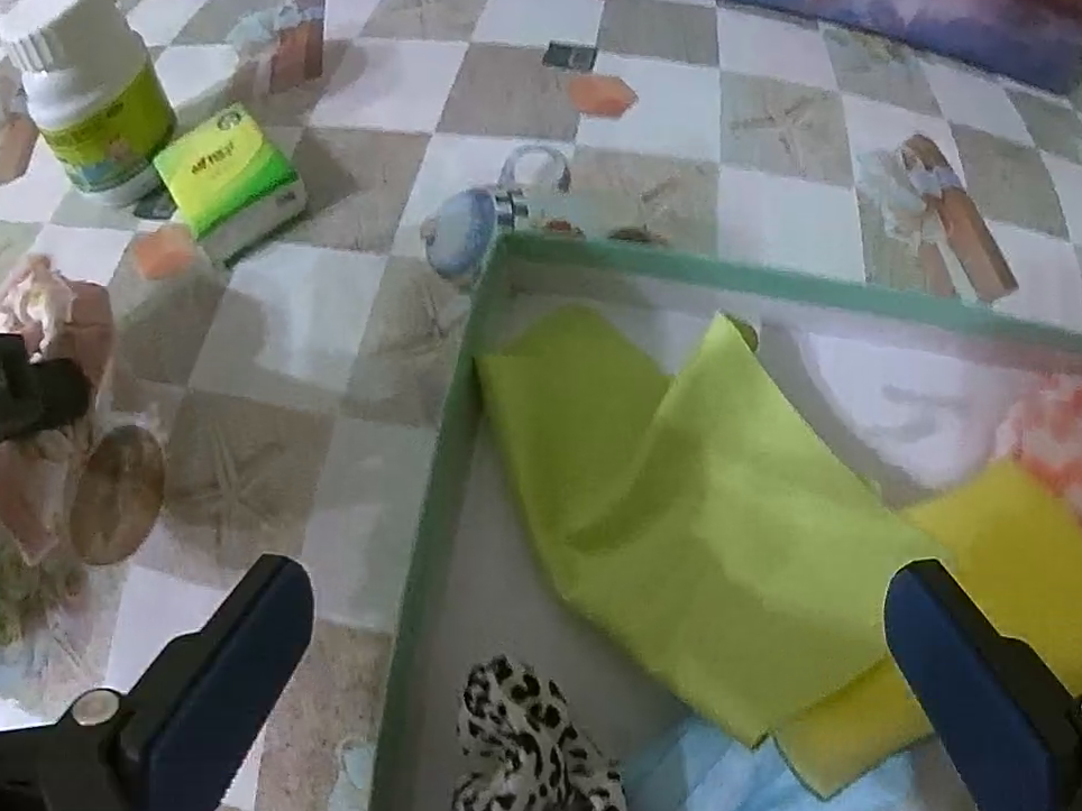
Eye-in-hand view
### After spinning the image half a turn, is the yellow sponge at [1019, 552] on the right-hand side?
no

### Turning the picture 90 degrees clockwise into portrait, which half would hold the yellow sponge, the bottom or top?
bottom

